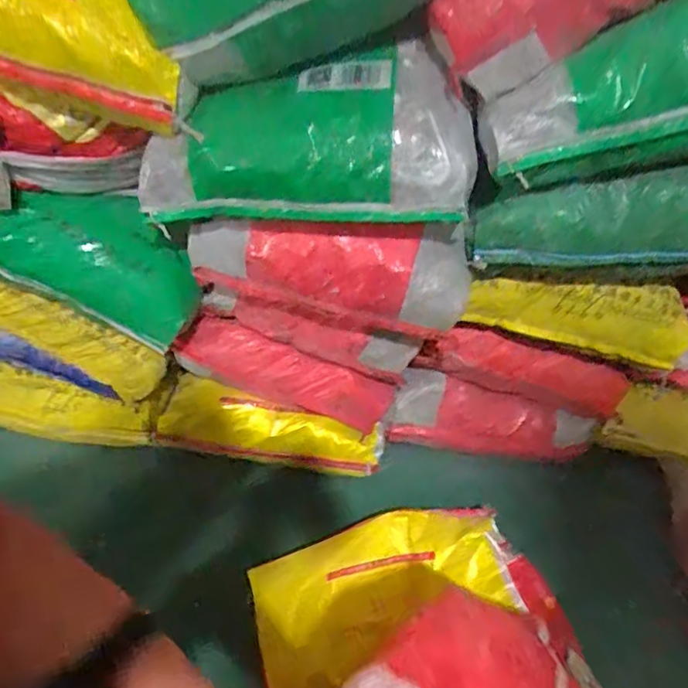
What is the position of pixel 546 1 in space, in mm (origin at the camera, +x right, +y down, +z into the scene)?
(177, -300, 510)

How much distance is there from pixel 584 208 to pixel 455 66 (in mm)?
210

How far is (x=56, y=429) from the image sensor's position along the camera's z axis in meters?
1.024

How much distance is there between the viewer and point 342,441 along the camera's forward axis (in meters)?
0.951

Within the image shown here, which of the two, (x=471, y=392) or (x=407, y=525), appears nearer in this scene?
(x=407, y=525)

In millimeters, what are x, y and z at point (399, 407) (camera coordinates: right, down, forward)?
(92, 106, 967)

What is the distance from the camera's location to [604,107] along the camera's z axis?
542 millimetres

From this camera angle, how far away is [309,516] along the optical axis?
40.16 inches

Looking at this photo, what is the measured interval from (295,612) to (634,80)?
2.279 feet

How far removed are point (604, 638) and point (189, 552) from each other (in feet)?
2.230

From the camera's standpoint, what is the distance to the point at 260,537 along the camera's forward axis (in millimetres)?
1027

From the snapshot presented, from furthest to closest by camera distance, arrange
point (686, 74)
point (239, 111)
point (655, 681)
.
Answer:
point (655, 681)
point (239, 111)
point (686, 74)

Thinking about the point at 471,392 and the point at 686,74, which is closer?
the point at 686,74

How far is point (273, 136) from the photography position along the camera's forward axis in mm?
709

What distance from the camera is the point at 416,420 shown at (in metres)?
0.977

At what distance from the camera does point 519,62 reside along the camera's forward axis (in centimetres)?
54.5

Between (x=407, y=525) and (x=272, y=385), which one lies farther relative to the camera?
(x=272, y=385)

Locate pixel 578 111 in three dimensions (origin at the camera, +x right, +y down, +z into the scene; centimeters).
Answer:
(22.0, -21.8, 54.6)

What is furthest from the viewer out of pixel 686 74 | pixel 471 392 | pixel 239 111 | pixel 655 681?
pixel 471 392

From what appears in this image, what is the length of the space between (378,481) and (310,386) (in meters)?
0.231

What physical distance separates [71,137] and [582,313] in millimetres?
678

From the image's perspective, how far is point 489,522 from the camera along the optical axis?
2.683ft

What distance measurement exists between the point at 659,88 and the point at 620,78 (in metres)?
0.036
